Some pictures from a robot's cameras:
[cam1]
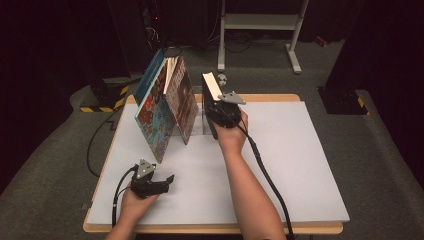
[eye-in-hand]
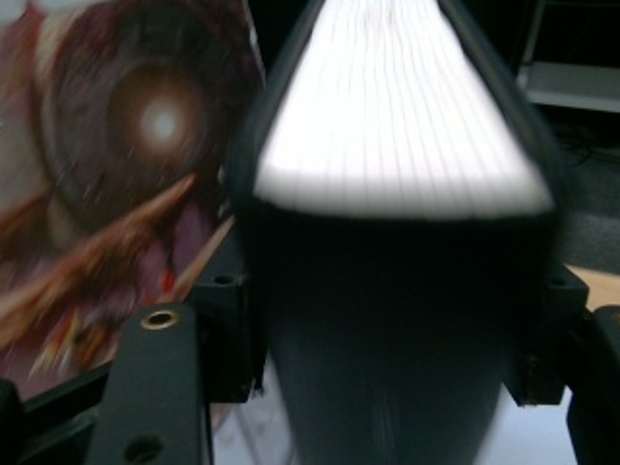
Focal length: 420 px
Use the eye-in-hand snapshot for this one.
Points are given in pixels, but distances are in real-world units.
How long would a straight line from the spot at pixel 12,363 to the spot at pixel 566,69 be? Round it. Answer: 1.72 m
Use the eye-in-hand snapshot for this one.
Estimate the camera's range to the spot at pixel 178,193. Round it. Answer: 0.20 m
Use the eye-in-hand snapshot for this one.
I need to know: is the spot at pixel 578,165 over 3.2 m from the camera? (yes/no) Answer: no
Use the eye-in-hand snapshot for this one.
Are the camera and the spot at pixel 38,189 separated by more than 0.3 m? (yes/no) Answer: no
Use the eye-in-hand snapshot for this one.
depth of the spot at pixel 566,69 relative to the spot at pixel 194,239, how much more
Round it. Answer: 1.20 m
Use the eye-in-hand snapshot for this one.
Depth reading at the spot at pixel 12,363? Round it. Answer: 0.15 m
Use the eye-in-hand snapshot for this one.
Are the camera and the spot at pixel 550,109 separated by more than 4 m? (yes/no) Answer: no
